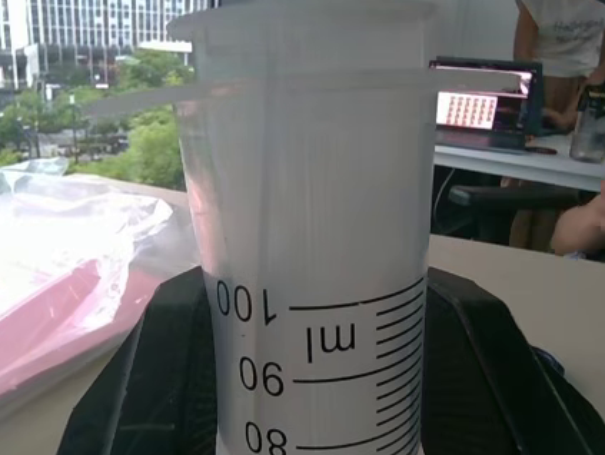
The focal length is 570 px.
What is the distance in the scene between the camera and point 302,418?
76 millimetres

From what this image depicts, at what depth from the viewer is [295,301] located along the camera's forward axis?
0.072 m

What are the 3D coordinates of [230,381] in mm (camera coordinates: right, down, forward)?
(-10, 22, 80)

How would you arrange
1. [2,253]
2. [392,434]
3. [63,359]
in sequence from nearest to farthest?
[392,434]
[63,359]
[2,253]

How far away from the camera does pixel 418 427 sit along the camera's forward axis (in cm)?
8.5

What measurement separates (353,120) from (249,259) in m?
0.022

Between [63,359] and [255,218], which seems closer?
[255,218]

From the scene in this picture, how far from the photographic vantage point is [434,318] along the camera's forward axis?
0.083 metres

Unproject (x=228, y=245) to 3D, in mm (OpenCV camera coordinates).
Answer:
(-10, 3, 75)

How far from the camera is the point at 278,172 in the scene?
7.0 centimetres

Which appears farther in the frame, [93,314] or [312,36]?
[93,314]

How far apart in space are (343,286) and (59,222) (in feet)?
1.415

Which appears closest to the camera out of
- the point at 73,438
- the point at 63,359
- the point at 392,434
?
the point at 73,438

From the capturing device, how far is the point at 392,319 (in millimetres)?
76

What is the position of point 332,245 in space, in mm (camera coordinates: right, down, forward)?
(4, 2, 72)

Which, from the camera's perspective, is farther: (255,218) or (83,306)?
(83,306)

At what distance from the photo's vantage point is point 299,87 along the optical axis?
0.068m

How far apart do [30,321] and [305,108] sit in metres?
0.311

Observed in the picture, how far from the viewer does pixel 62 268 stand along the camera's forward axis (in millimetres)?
386

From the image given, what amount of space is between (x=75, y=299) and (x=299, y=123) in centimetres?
32.5

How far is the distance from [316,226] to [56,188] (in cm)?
46.2

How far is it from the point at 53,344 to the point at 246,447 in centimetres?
26.4

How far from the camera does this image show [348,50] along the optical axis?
0.229 feet
